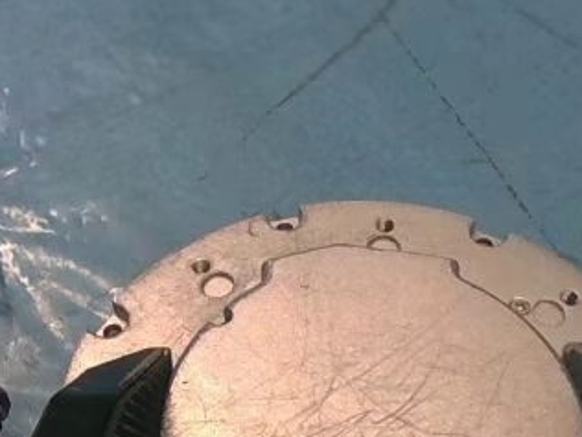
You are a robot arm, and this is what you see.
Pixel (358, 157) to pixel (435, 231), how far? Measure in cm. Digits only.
6.2

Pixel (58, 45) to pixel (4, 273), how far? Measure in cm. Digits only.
7.6

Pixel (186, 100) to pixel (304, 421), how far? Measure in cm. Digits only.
12.0

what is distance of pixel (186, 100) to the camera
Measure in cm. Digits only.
19.3

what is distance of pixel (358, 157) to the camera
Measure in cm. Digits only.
18.4

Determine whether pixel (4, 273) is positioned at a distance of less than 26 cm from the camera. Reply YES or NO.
YES

